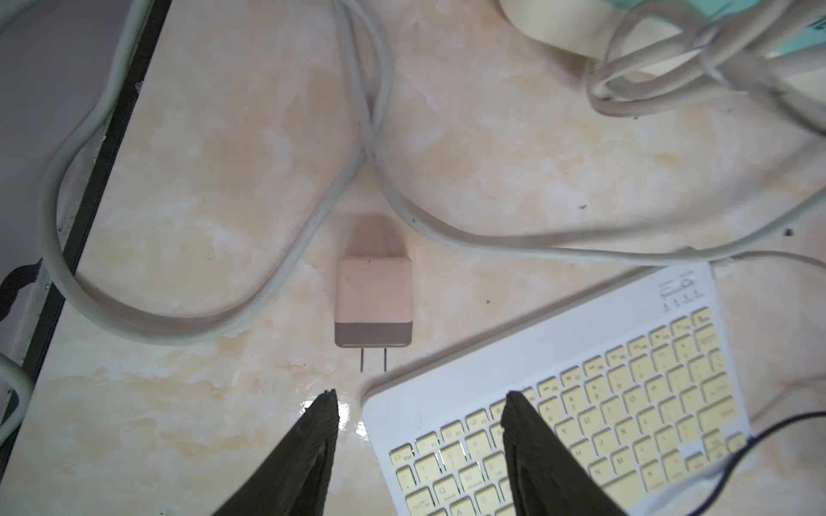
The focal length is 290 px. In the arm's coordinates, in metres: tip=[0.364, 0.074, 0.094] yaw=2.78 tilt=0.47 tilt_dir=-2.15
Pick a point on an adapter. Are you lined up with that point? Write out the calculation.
Adapter: pixel (373, 303)
Where the gripper would land: (404, 352)
Gap right in the image ≈ -0.016 m
Gap up in the image ≈ 0.024 m
Image right, in the arm's axes = (cos(yaw), sin(yaw)) = (cos(2.78), sin(2.78)) = (-0.935, 0.354)
Image up, in the arm's axes = (-sin(yaw), cos(yaw)) = (-0.354, -0.935)
Move = gap right × image right + gap up × image up = -0.016 × (-0.935, 0.354) + 0.024 × (-0.354, -0.935) = (0.006, -0.028) m
Goal = tip + move = (0.364, 0.074) + (0.006, -0.028) = (0.370, 0.046) m
Length of the move = √(0.006² + (-0.028)²) = 0.029 m
Lined up (within 0.02 m)? 0.029 ≥ 0.02, so no
